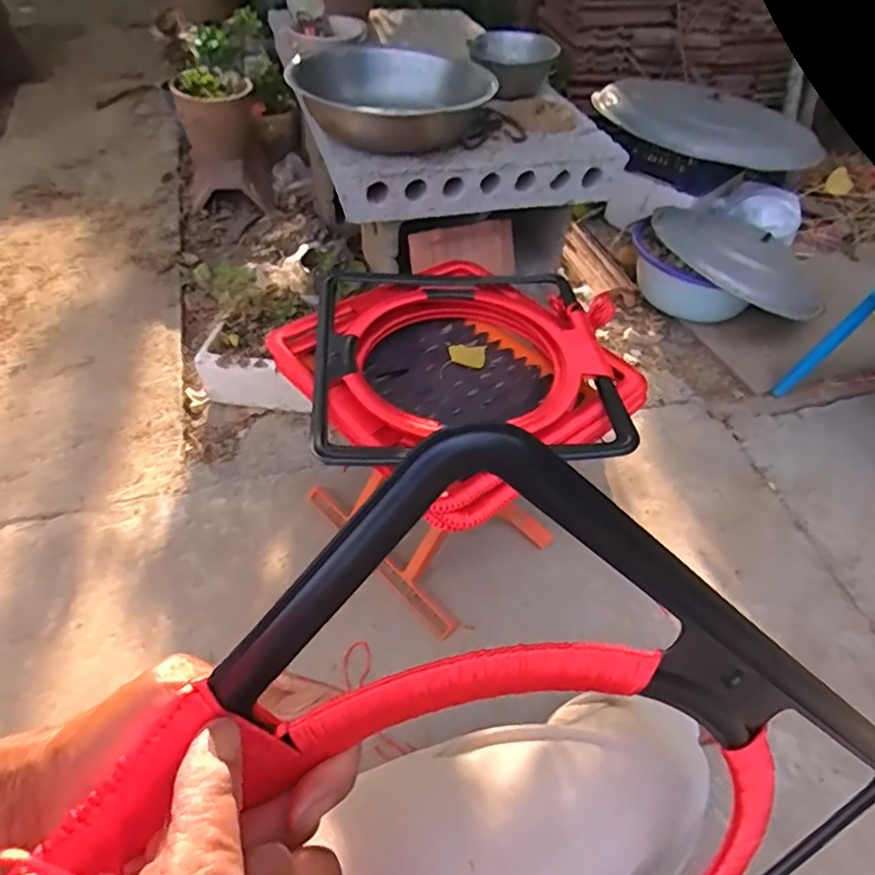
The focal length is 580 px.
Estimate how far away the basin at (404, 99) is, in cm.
92.3
